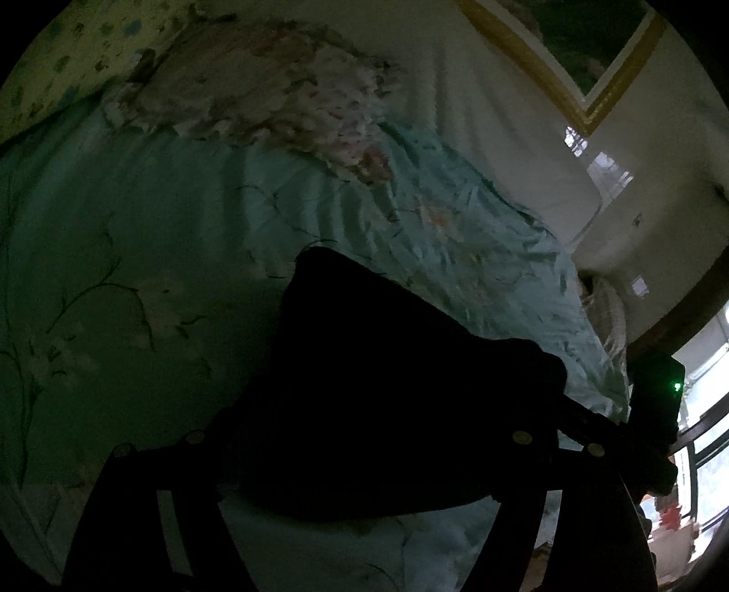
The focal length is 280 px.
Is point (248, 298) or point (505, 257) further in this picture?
point (505, 257)

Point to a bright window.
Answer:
(702,456)

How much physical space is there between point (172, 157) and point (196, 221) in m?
0.118

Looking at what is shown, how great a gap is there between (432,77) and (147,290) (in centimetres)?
58.8

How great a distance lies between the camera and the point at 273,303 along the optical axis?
8.59 inches

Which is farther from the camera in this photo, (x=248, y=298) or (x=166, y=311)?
(x=248, y=298)

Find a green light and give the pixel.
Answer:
(677,387)

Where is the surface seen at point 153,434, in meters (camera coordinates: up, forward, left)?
(-0.073, 0.119, 0.118)

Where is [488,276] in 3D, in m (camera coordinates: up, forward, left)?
(0.051, 0.436, -0.217)

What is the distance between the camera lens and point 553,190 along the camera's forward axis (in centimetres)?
64.7

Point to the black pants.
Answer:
[387, 387]

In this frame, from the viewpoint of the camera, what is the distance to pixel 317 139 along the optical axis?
0.361 meters

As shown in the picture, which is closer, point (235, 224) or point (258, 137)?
point (235, 224)

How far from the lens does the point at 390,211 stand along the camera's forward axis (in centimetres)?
38.4

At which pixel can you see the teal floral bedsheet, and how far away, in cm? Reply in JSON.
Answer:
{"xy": [137, 273], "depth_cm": 16.5}

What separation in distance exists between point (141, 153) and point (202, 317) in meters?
0.236

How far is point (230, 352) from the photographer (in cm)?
17.7

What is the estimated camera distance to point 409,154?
497mm

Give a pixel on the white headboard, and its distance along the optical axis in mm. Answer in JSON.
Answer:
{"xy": [479, 114], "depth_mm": 479}

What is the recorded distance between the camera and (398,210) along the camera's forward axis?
1.327 ft

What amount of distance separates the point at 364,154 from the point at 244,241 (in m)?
0.288

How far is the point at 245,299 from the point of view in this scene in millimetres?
206
